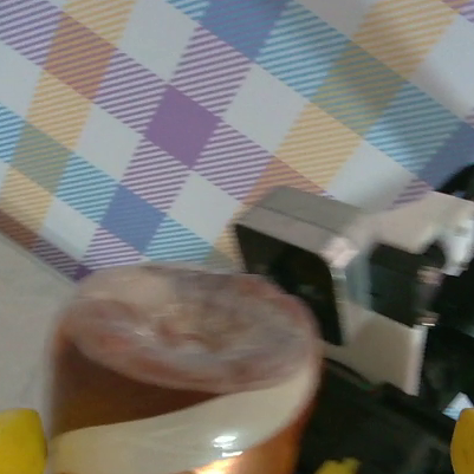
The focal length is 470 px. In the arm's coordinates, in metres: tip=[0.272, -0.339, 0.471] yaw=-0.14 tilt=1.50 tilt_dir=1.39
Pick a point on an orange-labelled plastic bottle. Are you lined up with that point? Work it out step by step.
Orange-labelled plastic bottle: at (181, 409)
Spot straight below the gripper: (249, 433)
Offset right in the image ≈ -0.018 m
Offset up in the image ≈ -0.009 m (measured parallel to the ground, though from here the point appears above the landing spot)
Image right, in the arm's axes = (cos(yaw), sin(yaw)) = (cos(-0.14), sin(-0.14)) = (0.990, -0.140)
Image up, in the arm's axes = (-sin(yaw), cos(yaw)) = (0.140, 0.990)
Move = offset right · image right + offset up · image up = -0.018 · (0.990, -0.140) + (-0.009) · (0.140, 0.990) = (-0.019, -0.006) m
New position = tip + move = (0.272, -0.339) + (-0.019, -0.006) = (0.253, -0.345) m
Distance to move = √((-0.019)² + (-0.006)²) = 0.01992 m
Lined up (within 0.02 m)? 0.01992 < 0.02, so yes
